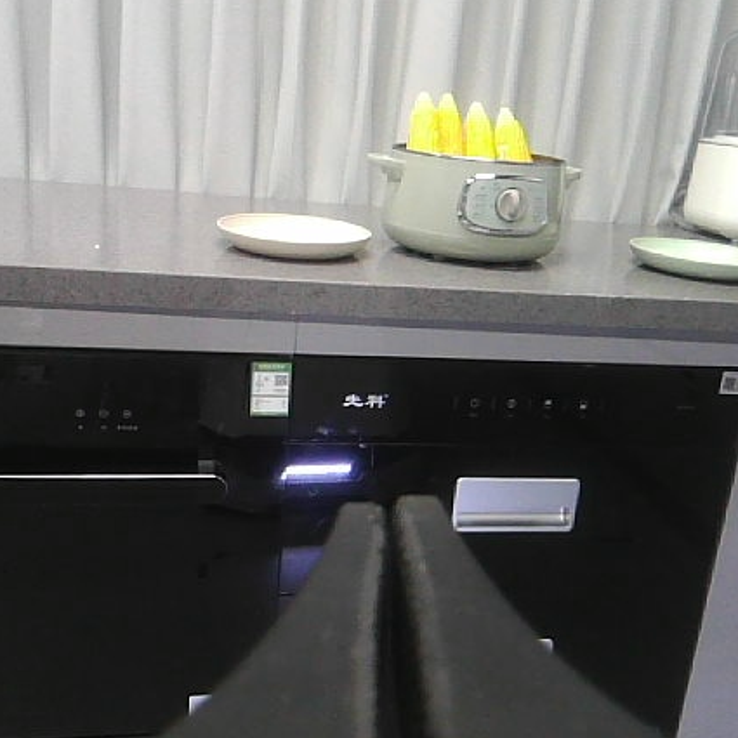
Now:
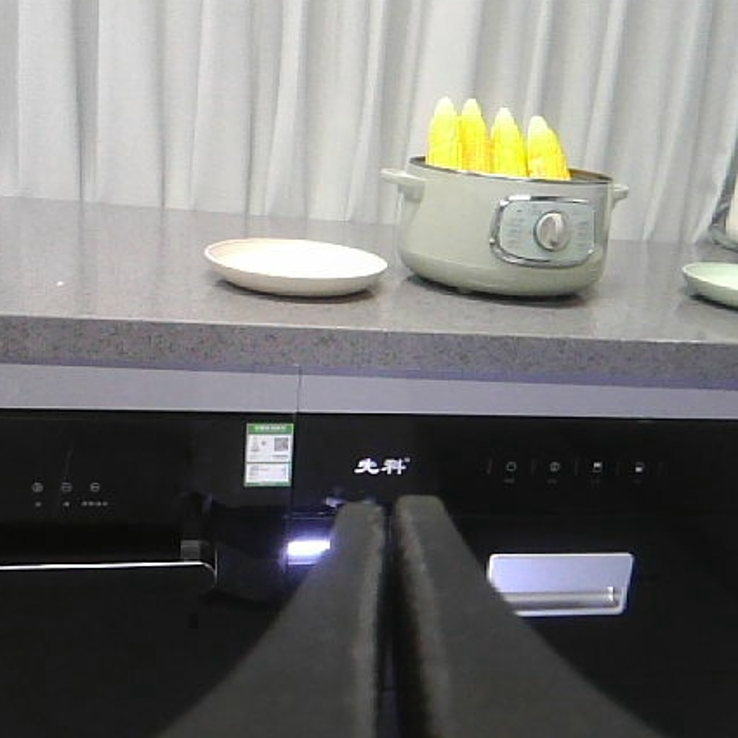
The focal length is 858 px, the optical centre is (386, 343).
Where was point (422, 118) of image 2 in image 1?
[406, 111]
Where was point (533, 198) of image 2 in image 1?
[496, 177]
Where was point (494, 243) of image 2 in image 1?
[461, 216]
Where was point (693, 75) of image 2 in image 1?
[652, 73]
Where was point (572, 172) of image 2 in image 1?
[534, 157]
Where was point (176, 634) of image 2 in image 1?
[193, 541]
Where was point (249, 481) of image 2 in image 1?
[254, 411]
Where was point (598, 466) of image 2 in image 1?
[548, 403]
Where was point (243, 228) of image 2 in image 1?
[249, 207]
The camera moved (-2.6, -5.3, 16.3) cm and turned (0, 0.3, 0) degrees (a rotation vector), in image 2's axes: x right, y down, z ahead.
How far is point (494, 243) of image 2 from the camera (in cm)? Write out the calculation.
Same point in image 1: (461, 216)
Lens distortion: small
With the camera's turn undone = (461, 216) rotated by (0, -0.3, 0) degrees = (456, 216)
Disparity in x = 456 - 494 = -38 px
Pixels from centre = 456 - 386 = 70 px
Depth = (focal length × move right - pixels from centre × move ahead) / disparity = (858 × (-2.6) - 70 × 16.3) / (-38) = (-2230.8 - 1141) / (-38) = -3371.8 / (-38) = 88.7 cm
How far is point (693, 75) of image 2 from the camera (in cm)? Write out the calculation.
Same point in image 1: (652, 73)
Lens distortion: small
With the camera's turn undone = (652, 73) rotated by (0, -0.3, 0) degrees = (647, 73)
Disparity in x = 647 - 693 = -46 px
Pixels from centre = 647 - 386 = 261 px
Depth = (focal length × move right - pixels from centre × move ahead) / disparity = (858 × (-2.6) - 261 × 16.3) / (-46) = (-2230.8 - 4254.3) / (-46) = -6485.1 / (-46) = 141.0 cm
